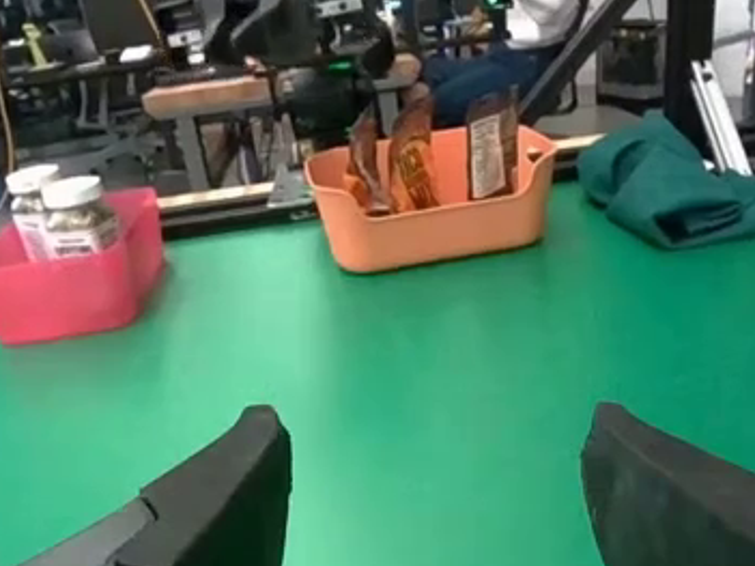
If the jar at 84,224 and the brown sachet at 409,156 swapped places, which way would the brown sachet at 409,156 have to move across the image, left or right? Left.
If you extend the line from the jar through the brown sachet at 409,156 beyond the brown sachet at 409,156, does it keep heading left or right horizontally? Right.
